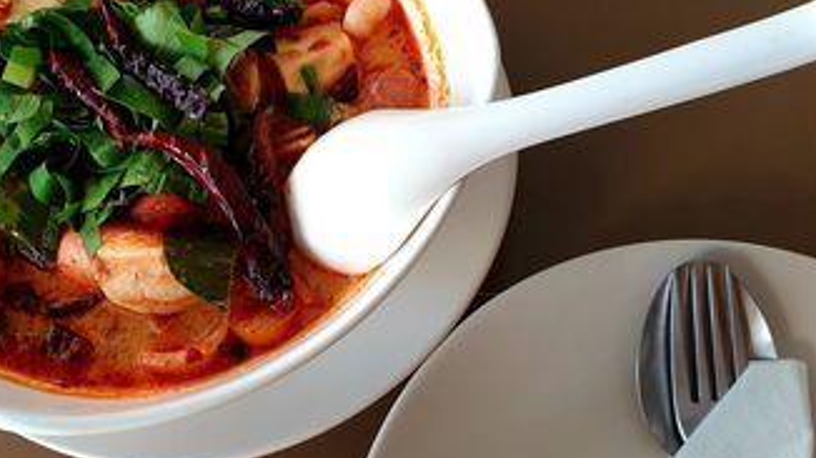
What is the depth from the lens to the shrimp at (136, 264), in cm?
28.5
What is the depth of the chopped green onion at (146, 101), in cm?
29.5
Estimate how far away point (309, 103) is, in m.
0.32
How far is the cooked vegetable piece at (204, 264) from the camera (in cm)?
27.9
